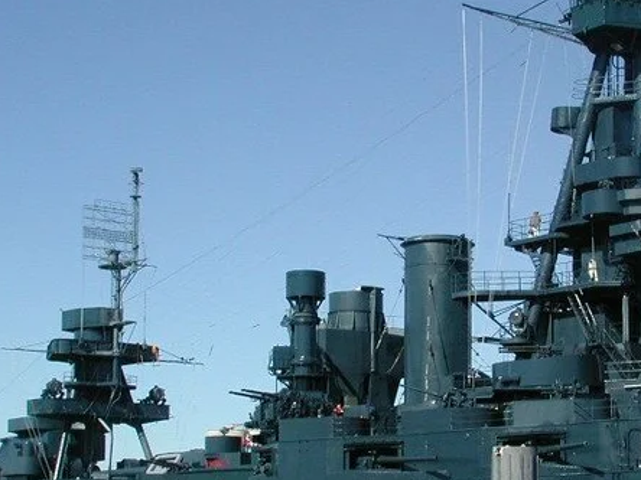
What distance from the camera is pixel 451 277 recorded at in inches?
1372

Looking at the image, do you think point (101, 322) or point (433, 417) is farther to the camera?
point (101, 322)

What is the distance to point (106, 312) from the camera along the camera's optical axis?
47.8m

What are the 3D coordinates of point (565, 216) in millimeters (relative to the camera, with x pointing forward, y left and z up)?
(32909, -5884, 557)

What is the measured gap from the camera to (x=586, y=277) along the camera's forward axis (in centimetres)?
3128

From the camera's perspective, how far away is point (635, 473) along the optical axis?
84.4 ft

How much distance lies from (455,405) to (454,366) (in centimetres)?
326

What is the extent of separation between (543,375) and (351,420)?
17.1 ft

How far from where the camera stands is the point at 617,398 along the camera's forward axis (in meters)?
28.0

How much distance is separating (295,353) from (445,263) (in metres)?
5.81

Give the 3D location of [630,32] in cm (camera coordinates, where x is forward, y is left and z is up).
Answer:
(3314, -751, 505)

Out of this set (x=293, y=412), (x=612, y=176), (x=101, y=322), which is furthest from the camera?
(x=101, y=322)

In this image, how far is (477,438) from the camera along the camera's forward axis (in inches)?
1170

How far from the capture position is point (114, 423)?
47968 millimetres

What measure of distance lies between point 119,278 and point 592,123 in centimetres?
2088

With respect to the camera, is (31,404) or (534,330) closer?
(534,330)

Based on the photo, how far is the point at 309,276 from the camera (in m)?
38.6

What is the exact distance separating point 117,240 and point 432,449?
21461 millimetres

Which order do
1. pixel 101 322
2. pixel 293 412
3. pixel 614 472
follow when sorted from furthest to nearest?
1. pixel 101 322
2. pixel 293 412
3. pixel 614 472

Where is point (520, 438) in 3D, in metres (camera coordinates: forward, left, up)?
(29.29, -4.28, -4.27)

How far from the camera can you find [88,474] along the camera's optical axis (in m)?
47.4

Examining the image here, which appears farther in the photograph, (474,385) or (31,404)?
(31,404)

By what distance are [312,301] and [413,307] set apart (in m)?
4.42
